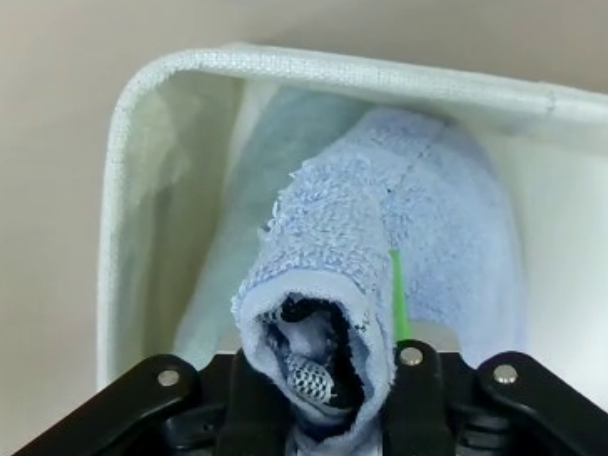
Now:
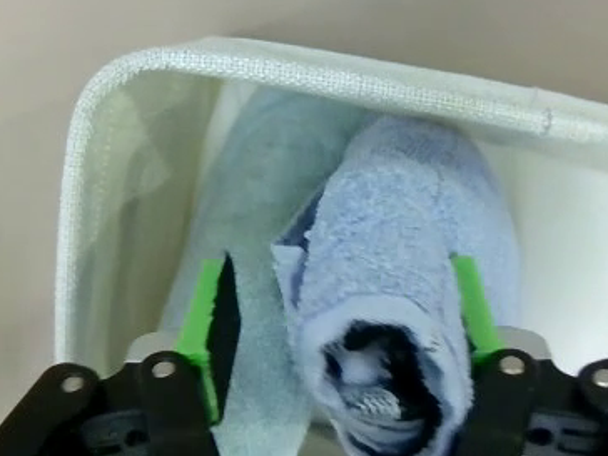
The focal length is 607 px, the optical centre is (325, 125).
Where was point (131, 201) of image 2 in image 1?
[164, 198]
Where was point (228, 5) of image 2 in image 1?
[247, 15]
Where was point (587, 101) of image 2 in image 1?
[592, 93]
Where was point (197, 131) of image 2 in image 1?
[222, 135]
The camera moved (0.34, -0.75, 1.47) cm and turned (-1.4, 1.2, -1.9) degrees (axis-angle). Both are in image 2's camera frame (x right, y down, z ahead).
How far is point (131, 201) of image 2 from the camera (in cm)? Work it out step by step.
Match in image 1: (164, 198)
Lens distortion: too large to triangulate
Estimated depth ~ 22.0 cm
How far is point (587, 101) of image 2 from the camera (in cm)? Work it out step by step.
Match in image 1: (592, 93)
Lens distortion: too large to triangulate
Estimated depth ~ 29.4 cm
